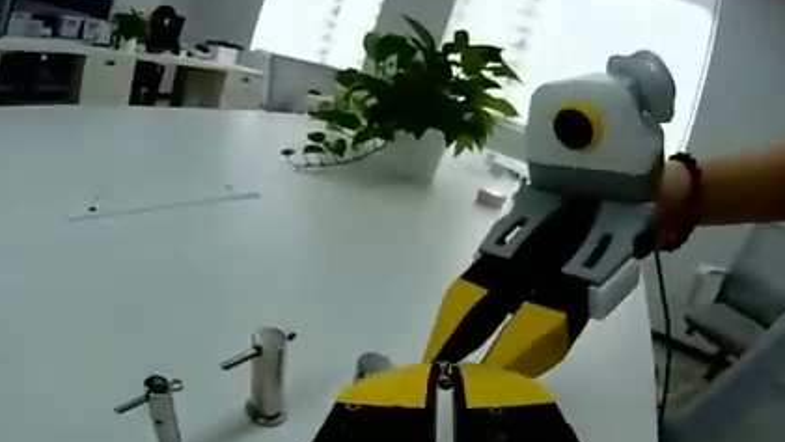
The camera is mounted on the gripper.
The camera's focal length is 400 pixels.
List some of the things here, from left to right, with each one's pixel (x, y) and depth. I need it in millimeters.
1. green potted plant: [129, 28], 2302 mm
2. green potted plant: [413, 97], 812 mm

